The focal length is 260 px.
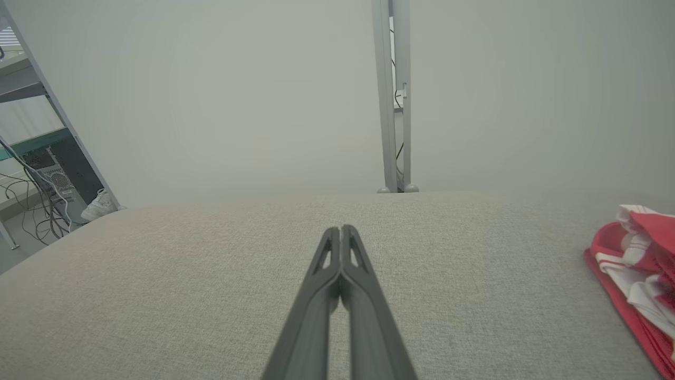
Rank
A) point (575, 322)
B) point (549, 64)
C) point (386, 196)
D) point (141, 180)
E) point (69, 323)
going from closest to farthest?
1. point (575, 322)
2. point (69, 323)
3. point (386, 196)
4. point (549, 64)
5. point (141, 180)

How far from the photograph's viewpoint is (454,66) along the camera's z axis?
1.892 feet

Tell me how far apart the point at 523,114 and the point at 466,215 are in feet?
1.342

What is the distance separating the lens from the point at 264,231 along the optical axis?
0.366 m

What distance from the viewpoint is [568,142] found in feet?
1.913

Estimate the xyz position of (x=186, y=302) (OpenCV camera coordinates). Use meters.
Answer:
(-0.154, 0.117, 0.263)

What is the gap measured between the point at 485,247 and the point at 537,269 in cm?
4.9

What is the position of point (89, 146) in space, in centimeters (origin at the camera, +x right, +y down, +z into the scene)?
(-83.5, -14.1, 85.2)

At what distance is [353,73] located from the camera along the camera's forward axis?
0.618 m

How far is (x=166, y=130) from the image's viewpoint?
772 millimetres

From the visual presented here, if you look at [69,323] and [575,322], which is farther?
[69,323]

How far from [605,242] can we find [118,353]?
45.4 centimetres

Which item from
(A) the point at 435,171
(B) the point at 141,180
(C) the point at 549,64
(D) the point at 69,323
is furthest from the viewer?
(B) the point at 141,180

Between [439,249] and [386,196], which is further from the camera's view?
[386,196]

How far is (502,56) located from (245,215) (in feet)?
1.995

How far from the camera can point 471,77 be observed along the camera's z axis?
578 millimetres

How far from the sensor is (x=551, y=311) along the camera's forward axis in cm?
19.9

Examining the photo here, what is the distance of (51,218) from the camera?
1.116 metres

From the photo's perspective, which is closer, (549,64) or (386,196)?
(386,196)

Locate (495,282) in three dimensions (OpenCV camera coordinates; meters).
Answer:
(0.142, 0.084, 0.231)

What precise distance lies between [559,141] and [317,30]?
0.612 m

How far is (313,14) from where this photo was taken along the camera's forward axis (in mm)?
576

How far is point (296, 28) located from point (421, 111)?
1.158ft
